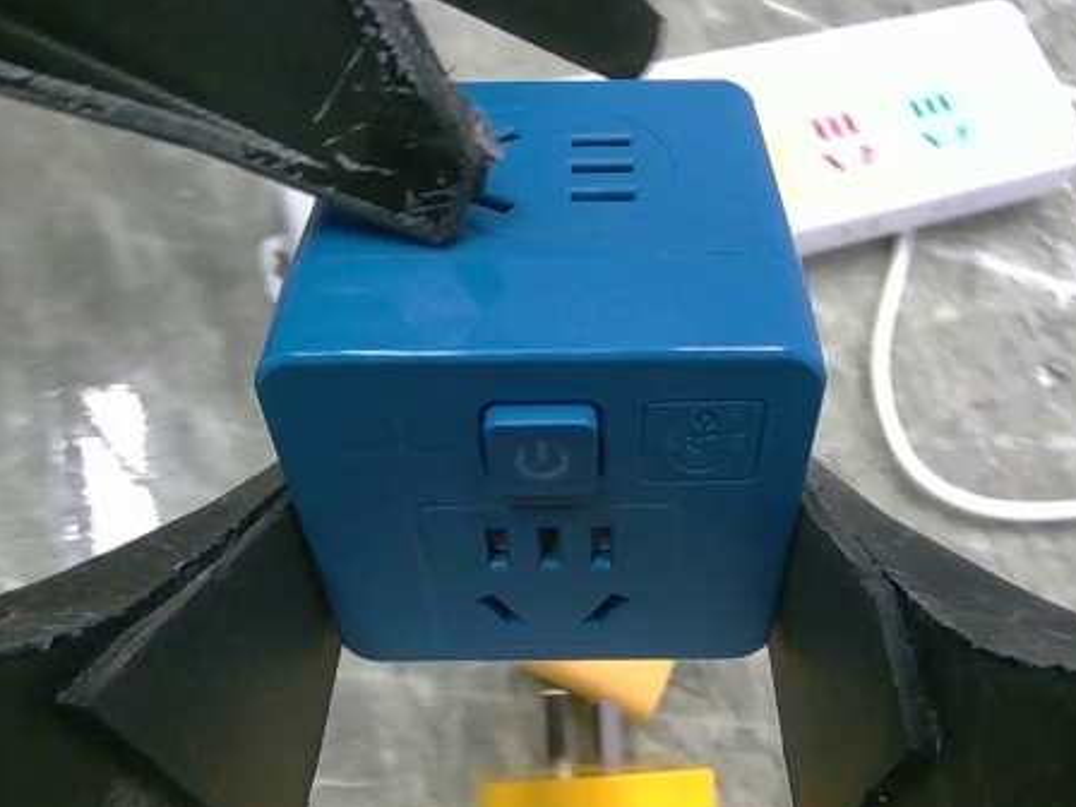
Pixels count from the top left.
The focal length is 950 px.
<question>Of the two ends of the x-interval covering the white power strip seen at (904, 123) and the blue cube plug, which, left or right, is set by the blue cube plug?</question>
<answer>left</answer>
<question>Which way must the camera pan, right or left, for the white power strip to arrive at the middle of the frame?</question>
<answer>right</answer>
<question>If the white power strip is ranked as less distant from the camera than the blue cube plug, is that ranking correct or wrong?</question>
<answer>wrong</answer>
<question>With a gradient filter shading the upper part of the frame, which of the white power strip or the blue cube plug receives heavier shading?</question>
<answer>the white power strip</answer>
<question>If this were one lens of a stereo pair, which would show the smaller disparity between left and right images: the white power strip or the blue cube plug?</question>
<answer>the white power strip</answer>
